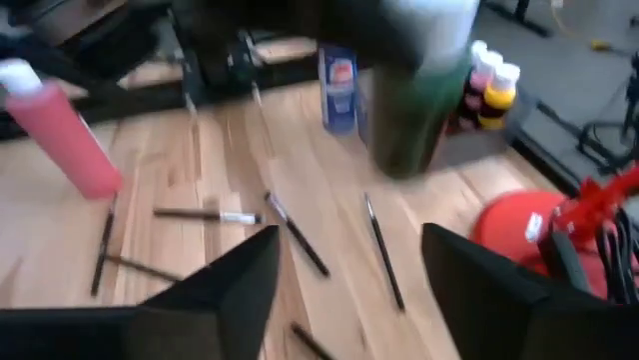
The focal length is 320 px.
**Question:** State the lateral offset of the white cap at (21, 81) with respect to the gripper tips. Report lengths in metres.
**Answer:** left by 0.305 metres

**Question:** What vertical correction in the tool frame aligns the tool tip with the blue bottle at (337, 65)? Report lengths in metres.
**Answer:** up by 0.048 metres

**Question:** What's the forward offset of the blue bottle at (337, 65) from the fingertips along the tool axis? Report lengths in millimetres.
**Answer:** 329 millimetres

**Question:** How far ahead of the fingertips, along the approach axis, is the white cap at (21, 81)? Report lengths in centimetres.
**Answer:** 22.6 centimetres

